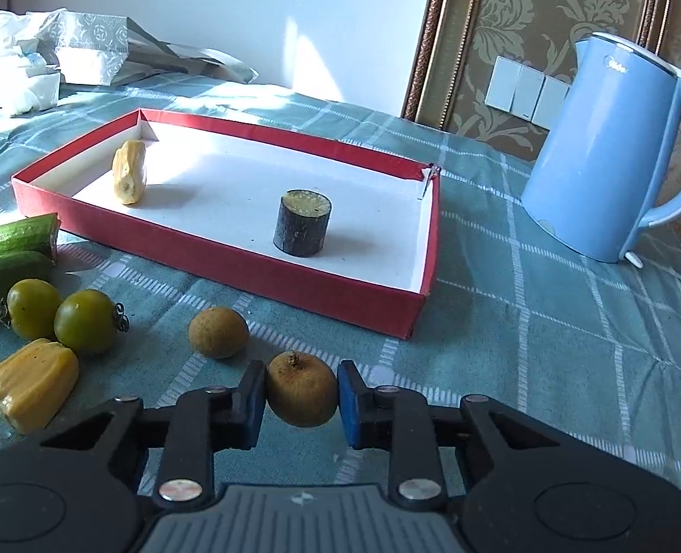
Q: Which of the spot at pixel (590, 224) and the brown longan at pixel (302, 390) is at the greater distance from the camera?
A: The spot at pixel (590, 224).
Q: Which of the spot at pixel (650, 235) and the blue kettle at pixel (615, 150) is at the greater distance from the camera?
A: The spot at pixel (650, 235).
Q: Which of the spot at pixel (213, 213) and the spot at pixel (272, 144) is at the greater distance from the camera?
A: The spot at pixel (272, 144).
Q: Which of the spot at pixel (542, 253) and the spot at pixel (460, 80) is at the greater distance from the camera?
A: The spot at pixel (460, 80).
